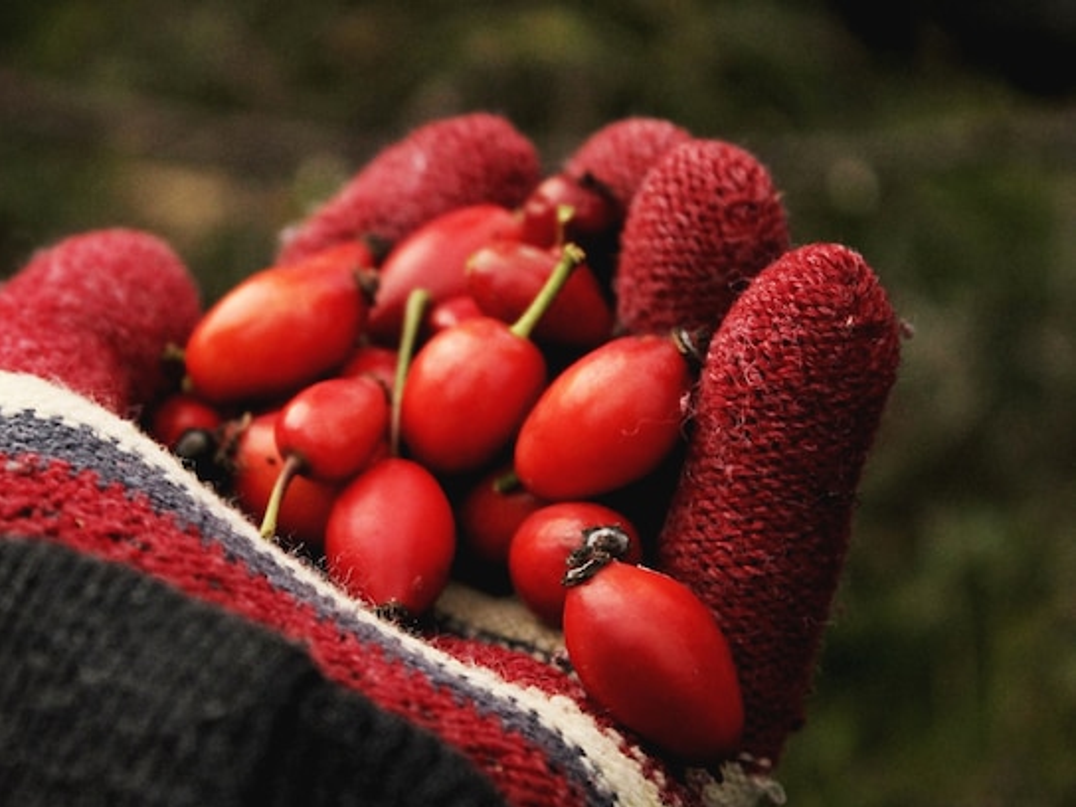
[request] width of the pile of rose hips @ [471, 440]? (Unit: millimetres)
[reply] 68 millimeters
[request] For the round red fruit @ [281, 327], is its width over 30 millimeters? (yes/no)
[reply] No
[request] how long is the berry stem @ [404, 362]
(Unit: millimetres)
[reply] 19 millimeters
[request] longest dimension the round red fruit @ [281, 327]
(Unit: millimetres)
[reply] 24 millimeters
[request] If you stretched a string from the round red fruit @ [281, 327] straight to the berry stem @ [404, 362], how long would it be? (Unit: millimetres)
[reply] 14 millimeters
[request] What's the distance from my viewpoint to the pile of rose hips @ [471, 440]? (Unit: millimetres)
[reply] 199 millimeters
